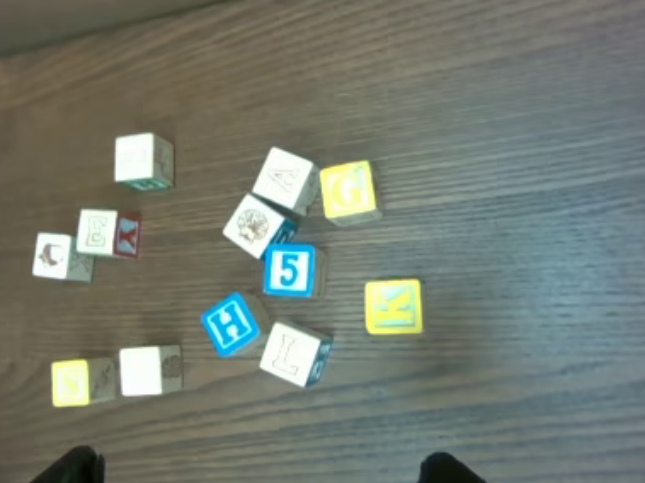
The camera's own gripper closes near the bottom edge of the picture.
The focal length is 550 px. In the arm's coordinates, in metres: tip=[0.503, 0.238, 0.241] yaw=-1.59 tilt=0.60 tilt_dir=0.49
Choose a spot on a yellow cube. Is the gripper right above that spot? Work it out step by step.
Yellow cube: pixel (393, 296)
Where the gripper would land: (408, 370)
Offset right in the image ~ -0.004 m
Offset up in the image ~ 0.043 m
Image right, in the arm's axes = (cos(yaw), sin(yaw)) = (cos(-1.59), sin(-1.59)) = (-0.019, -1.000)
Image up, in the arm's axes = (-sin(yaw), cos(yaw)) = (1.000, -0.019)
Move = offset right * image right + offset up * image up = -0.004 * (-0.019, -1.000) + 0.043 * (1.000, -0.019) = (0.043, 0.003) m
New position = tip + move = (0.503, 0.238) + (0.043, 0.003) = (0.546, 0.241) m
Length of the move = sqrt(0.043**2 + 0.003**2) = 0.043 m
Lined up (within 0.02 m)? 0.043 >= 0.02, so no
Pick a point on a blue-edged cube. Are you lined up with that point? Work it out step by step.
Blue-edged cube: pixel (235, 320)
Where the gripper would land: (408, 370)
Offset right in the image ~ -0.099 m
Offset up in the image ~ 0.029 m
Image right, in the arm's axes = (cos(yaw), sin(yaw)) = (cos(-1.59), sin(-1.59)) = (-0.019, -1.000)
Image up, in the arm's axes = (-sin(yaw), cos(yaw)) = (1.000, -0.019)
Move = offset right * image right + offset up * image up = -0.099 * (-0.019, -1.000) + 0.029 * (1.000, -0.019) = (0.031, 0.098) m
New position = tip + move = (0.503, 0.238) + (0.031, 0.098) = (0.534, 0.336) m
Length of the move = sqrt(0.031**2 + 0.098**2) = 0.103 m
Lined up (within 0.02 m)? 0.103 >= 0.02, so no
